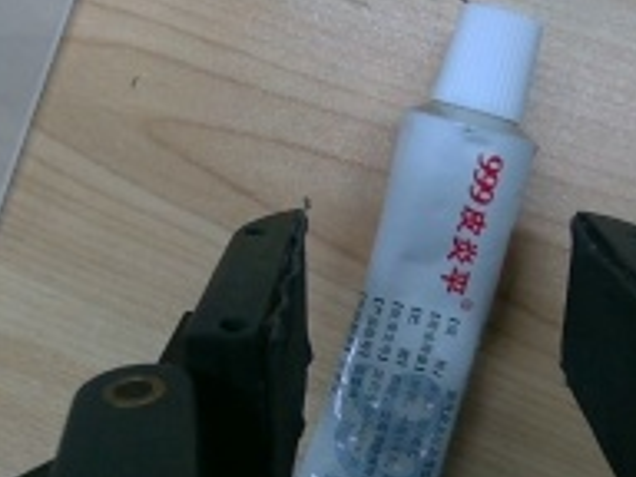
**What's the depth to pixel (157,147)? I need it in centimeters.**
13.4 centimeters

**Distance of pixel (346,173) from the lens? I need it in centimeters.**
12.9 centimeters

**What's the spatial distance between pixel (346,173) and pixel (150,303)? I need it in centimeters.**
4.3 centimeters

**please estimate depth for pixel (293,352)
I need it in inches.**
3.5 inches

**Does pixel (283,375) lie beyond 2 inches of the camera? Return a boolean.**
True

